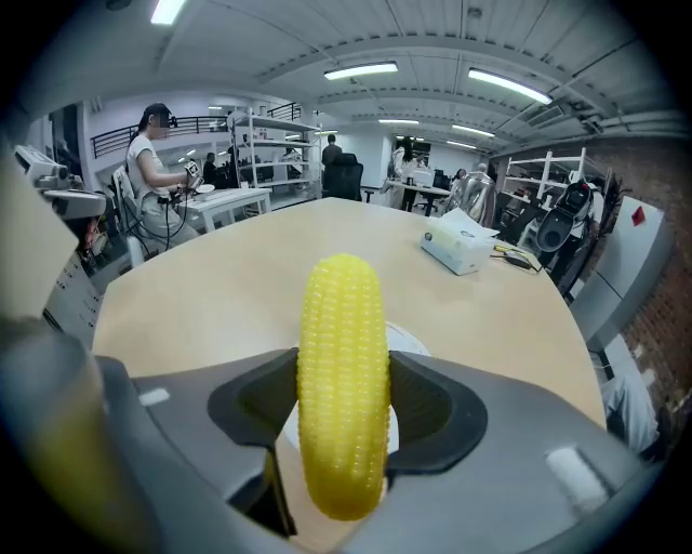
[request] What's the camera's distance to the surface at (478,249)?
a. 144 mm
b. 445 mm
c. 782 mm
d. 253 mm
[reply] d
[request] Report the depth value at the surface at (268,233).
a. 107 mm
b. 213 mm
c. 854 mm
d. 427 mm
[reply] d
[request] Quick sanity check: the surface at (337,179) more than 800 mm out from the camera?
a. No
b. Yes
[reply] b
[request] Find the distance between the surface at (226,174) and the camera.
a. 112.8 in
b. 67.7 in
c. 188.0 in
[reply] a
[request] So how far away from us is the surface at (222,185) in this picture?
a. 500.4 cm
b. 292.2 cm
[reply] b
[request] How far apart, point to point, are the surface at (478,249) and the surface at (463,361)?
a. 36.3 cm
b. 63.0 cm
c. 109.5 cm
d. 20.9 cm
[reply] d
